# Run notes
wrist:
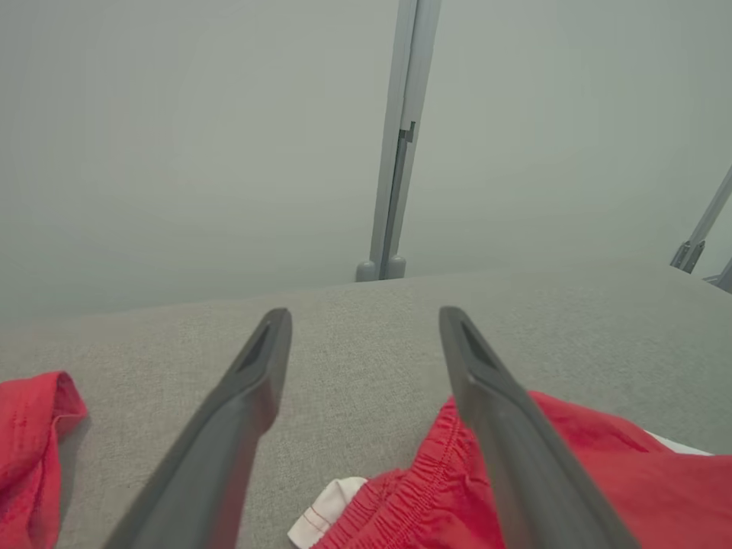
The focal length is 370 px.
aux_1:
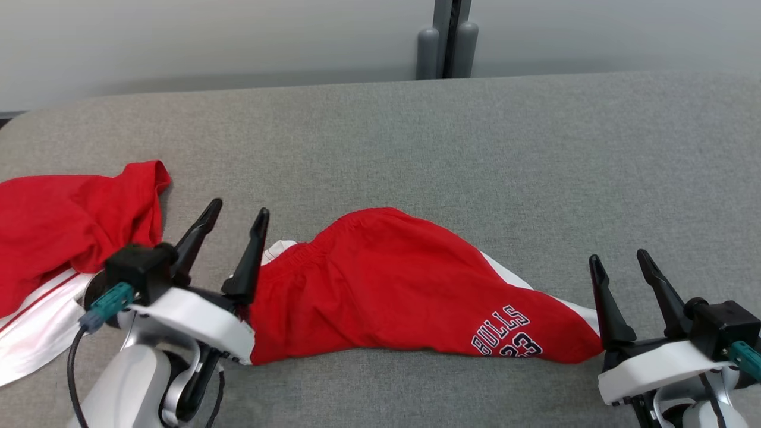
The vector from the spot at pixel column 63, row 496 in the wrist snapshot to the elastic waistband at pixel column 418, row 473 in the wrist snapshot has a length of 19.9 centimeters.
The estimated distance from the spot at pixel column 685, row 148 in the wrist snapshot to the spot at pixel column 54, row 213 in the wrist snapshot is 131.0 centimeters.
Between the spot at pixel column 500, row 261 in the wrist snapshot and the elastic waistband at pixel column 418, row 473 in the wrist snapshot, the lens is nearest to the elastic waistband at pixel column 418, row 473 in the wrist snapshot.
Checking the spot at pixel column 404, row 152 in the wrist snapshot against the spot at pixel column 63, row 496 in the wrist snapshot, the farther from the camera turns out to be the spot at pixel column 404, row 152 in the wrist snapshot.
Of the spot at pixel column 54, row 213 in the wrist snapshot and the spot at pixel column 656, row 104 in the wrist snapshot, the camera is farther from the spot at pixel column 656, row 104 in the wrist snapshot.
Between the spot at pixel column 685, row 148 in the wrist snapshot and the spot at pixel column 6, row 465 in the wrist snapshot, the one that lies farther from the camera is the spot at pixel column 685, row 148 in the wrist snapshot.
